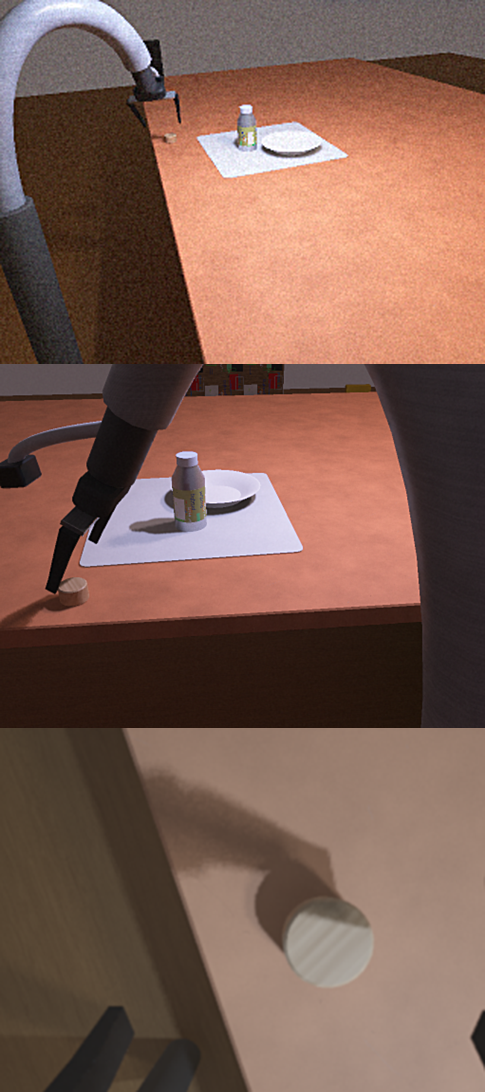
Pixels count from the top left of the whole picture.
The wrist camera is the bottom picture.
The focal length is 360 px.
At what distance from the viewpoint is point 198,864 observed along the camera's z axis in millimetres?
152

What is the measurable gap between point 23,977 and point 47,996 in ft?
0.226

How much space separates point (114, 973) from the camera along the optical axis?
897 millimetres

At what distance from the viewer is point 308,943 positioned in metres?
0.129

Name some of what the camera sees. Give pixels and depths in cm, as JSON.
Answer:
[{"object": "cylinder", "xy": [327, 941], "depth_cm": 12.8}]

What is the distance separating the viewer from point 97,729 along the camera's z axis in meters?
0.871

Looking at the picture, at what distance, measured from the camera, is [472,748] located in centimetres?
14.0

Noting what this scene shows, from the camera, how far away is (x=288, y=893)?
0.489 feet

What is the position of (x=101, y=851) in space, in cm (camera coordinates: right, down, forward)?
(-31.3, -12.7, 88.4)

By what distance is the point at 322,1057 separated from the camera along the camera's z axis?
5.96 inches

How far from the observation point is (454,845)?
0.466 ft

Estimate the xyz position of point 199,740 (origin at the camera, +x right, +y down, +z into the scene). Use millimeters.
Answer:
(-15, -65, 149)

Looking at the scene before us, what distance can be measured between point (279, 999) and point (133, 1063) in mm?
875
